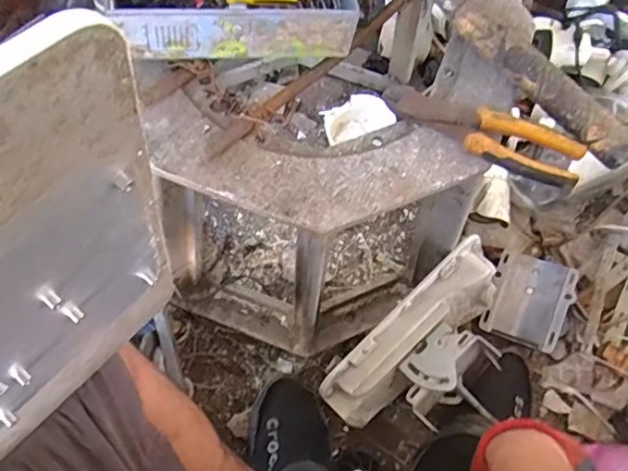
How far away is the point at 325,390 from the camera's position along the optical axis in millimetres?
647

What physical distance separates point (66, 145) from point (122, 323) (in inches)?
8.55

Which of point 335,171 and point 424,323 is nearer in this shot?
point 335,171

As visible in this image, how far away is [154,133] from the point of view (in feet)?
1.539

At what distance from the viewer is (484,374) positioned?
0.744 metres

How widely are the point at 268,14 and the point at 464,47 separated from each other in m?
0.192

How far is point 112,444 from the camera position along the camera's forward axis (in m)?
0.382

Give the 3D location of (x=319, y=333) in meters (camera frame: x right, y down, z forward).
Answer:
(0.008, 0.137, 0.754)

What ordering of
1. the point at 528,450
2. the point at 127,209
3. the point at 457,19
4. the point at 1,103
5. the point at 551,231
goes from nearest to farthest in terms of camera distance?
the point at 1,103, the point at 127,209, the point at 528,450, the point at 457,19, the point at 551,231

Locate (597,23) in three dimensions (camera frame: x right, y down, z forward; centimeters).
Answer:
(44.6, -33.4, 86.9)

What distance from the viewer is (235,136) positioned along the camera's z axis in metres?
0.467

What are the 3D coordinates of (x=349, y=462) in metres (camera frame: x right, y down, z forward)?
(0.047, 0.304, 0.728)

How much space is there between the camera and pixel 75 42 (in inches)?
6.23

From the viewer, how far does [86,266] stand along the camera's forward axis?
27.0 cm

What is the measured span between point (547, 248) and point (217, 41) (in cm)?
59.5

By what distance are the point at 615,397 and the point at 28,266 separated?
29.55 inches

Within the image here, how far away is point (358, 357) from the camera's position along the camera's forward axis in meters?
0.634

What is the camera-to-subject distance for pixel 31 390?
326 millimetres

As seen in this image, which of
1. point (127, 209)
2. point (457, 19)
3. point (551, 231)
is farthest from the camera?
point (551, 231)

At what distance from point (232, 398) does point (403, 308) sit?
0.293 m

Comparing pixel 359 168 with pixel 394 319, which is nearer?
pixel 359 168

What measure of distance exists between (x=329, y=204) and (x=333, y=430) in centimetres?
42.9

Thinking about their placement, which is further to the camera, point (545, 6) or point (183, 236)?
point (545, 6)
